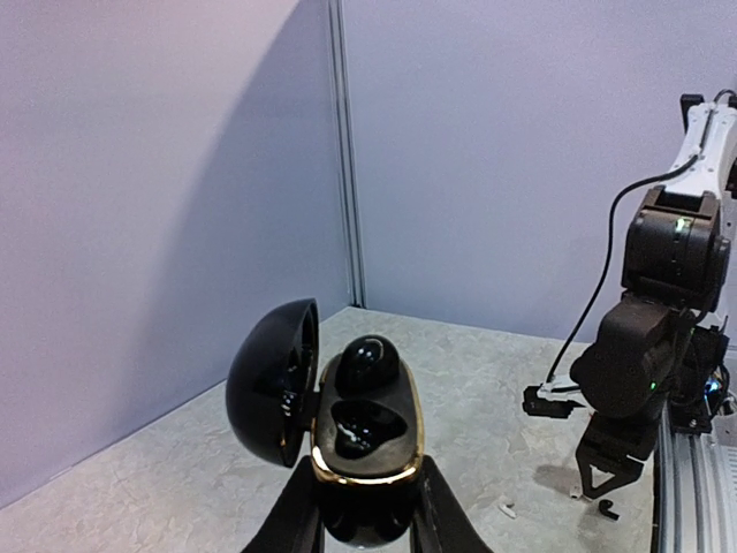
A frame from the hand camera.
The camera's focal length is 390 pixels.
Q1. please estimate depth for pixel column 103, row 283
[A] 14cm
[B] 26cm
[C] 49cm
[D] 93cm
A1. [C]

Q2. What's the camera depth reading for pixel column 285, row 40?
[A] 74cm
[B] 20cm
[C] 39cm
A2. [A]

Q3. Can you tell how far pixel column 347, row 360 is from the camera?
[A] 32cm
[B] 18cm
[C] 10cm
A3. [C]

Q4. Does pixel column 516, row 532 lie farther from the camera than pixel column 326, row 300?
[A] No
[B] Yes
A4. [A]

